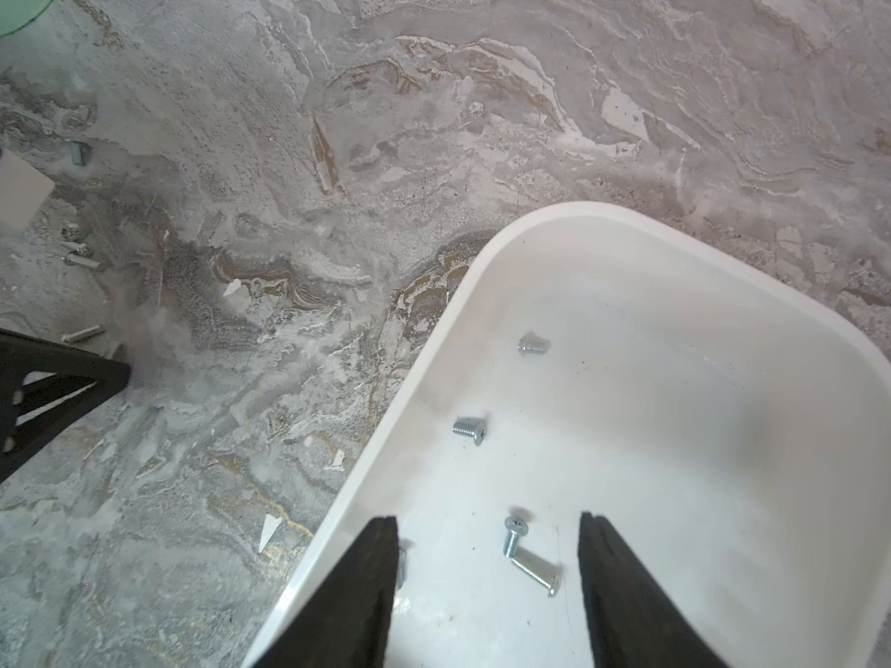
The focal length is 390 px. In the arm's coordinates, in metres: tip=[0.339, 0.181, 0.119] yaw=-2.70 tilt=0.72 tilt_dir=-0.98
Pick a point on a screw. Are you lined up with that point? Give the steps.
Screw: pixel (515, 526)
Where the gripper would land if it went straight down: (519, 475)
Error right in the picture ~ -0.001 m
Error up in the picture ~ -0.022 m
Picture right, in the arm's axes = (cos(yaw), sin(yaw)) = (cos(-2.70), sin(-2.70)) = (-0.904, -0.427)
Picture up, in the arm's axes = (-sin(yaw), cos(yaw)) = (0.427, -0.904)
Move = error right * picture right + error up * picture up = -0.001 * (-0.904, -0.427) + (-0.022) * (0.427, -0.904) = (-0.008, 0.020) m
New position = tip + move = (0.339, 0.181) + (-0.008, 0.020) = (0.331, 0.201) m
Distance to move = sqrt((-0.008)**2 + 0.020**2) = 0.022 m
Lined up (within 0.02 m)? 0.022 >= 0.02, so no
